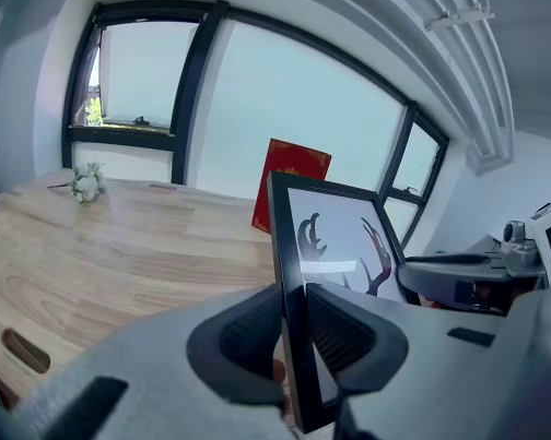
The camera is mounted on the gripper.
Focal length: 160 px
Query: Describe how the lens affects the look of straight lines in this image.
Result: The wide-angle lens makes straight lines, such as the window frames, look curved.
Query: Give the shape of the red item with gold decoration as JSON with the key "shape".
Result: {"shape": "rectangular"}
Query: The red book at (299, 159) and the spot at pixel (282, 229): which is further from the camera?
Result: the red book at (299, 159)
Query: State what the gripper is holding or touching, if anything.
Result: A black-framed picture
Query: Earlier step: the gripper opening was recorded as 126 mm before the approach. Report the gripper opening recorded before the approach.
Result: The gripper opening was recorded as 126 mm.
